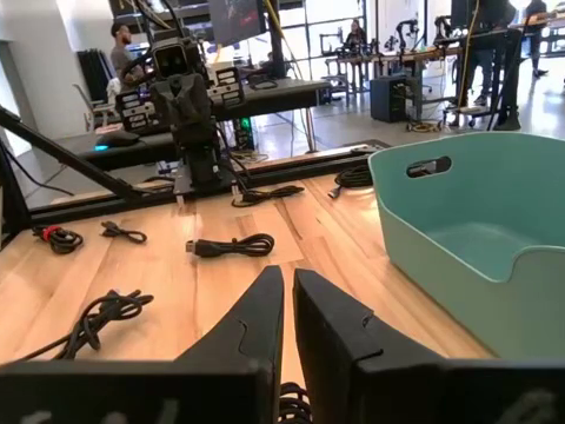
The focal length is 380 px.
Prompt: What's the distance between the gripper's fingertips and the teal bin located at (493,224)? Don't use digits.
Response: forty-five centimetres

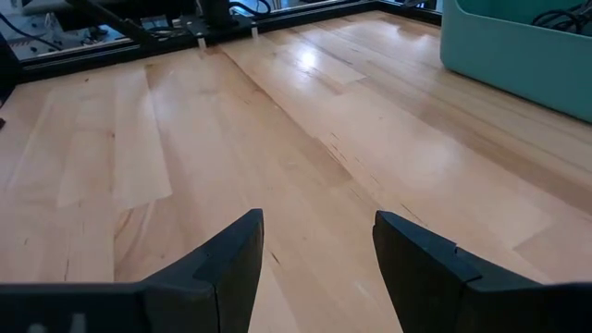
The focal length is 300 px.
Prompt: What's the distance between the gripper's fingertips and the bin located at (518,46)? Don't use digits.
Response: thirty-three centimetres

